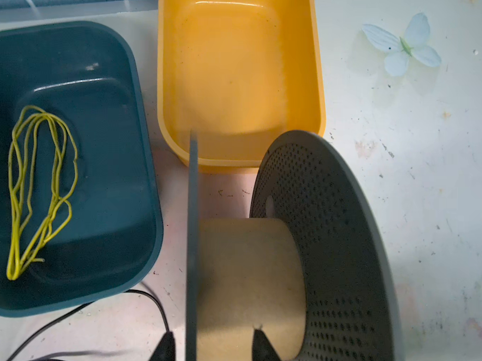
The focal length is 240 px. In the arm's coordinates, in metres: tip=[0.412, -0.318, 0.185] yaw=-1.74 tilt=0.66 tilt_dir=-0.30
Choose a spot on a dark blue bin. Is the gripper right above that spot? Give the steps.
Dark blue bin: pixel (64, 67)
Going straight down, the gripper lands at: (203, 321)
Error right in the picture ~ -0.147 m
Error up in the picture ~ 0.224 m
Picture right, in the arm's axes = (cos(yaw), sin(yaw)) = (cos(-1.74), sin(-1.74)) = (-0.168, -0.986)
Picture up, in the arm's axes = (-sin(yaw), cos(yaw)) = (0.986, -0.168)
Move = error right * picture right + error up * picture up = -0.147 * (-0.168, -0.986) + 0.224 * (0.986, -0.168) = (0.246, 0.107) m
Goal = tip + move = (0.412, -0.318) + (0.246, 0.107) = (0.658, -0.211) m
Distance to move = sqrt(0.246**2 + 0.107**2) = 0.268 m
Lined up (within 0.02 m)? 0.268 >= 0.02, so no
